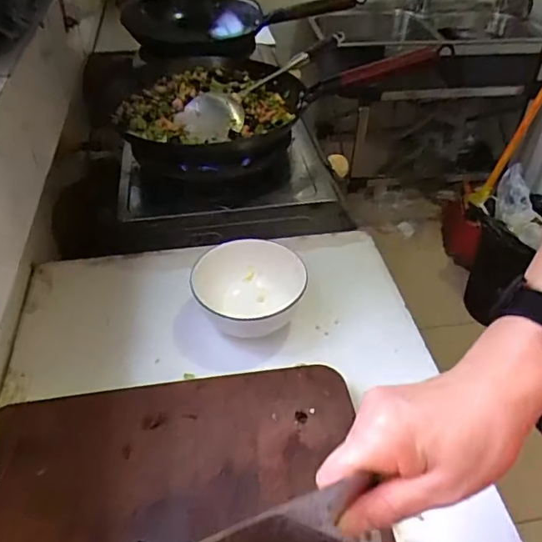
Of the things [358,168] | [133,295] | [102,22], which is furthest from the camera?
[358,168]

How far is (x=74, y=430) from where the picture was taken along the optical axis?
19.33 inches

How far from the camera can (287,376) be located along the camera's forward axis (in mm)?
546

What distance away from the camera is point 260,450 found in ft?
1.602

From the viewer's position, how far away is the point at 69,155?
101.3cm

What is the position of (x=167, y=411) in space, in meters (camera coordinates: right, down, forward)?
(-0.098, 0.132, 0.511)

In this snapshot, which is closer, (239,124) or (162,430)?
(162,430)

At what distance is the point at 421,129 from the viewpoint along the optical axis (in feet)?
7.449

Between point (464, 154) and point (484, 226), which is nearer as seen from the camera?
point (484, 226)

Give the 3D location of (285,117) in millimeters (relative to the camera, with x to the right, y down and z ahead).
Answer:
(23, -237, 808)

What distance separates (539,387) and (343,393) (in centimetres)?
25.7

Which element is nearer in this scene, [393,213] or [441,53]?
[441,53]

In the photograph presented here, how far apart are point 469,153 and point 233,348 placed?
7.591ft

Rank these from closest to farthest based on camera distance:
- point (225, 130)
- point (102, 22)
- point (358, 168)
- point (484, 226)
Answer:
point (225, 130) → point (102, 22) → point (484, 226) → point (358, 168)

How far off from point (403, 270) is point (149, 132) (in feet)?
5.027

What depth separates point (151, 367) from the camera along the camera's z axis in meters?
0.598

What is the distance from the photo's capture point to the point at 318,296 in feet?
2.222

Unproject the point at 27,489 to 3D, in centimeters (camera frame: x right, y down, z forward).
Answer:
(-20.2, 18.1, 45.6)

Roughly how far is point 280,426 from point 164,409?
4.36 inches

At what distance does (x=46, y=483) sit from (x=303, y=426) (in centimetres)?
22.5

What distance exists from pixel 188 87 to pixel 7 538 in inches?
24.74

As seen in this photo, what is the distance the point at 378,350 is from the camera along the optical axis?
2.044 ft

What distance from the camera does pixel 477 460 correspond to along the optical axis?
0.280 m
